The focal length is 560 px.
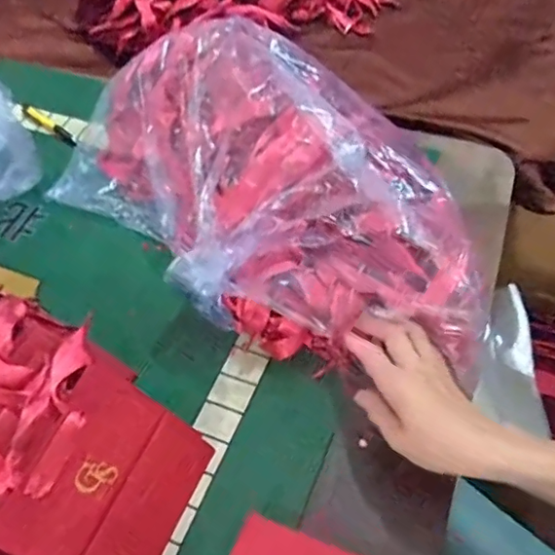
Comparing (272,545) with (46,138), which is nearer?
(272,545)

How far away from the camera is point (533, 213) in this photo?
74.5 cm

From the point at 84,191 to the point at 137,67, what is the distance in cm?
15.6

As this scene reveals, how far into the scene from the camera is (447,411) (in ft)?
1.34

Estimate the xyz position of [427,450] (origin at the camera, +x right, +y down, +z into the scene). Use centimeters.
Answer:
(11.3, 13.0, 41.2)

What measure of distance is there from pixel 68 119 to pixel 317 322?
47.8 centimetres

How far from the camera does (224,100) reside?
568 millimetres

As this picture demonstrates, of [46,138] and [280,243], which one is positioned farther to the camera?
[46,138]

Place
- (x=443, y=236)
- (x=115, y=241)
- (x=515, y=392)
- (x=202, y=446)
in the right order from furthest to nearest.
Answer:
(x=515, y=392) → (x=115, y=241) → (x=443, y=236) → (x=202, y=446)

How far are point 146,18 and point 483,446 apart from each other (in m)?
0.69

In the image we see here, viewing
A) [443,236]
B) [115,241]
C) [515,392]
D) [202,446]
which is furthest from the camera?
[515,392]

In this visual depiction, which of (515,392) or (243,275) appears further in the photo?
(515,392)

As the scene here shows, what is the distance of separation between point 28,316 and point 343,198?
11.75 inches

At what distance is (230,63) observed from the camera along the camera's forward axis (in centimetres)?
57.0

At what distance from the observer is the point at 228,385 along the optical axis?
0.53 meters

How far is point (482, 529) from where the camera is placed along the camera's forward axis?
1.715ft

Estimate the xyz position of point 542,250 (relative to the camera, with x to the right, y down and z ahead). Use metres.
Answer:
(0.371, -0.037, 0.780)

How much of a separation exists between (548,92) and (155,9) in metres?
0.54

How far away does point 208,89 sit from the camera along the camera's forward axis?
0.58 m

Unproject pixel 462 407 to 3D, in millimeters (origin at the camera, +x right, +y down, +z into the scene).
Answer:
(140, 99, 417)

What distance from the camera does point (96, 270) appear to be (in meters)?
0.62

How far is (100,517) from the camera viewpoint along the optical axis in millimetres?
416

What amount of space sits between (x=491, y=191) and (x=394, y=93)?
22.9 cm
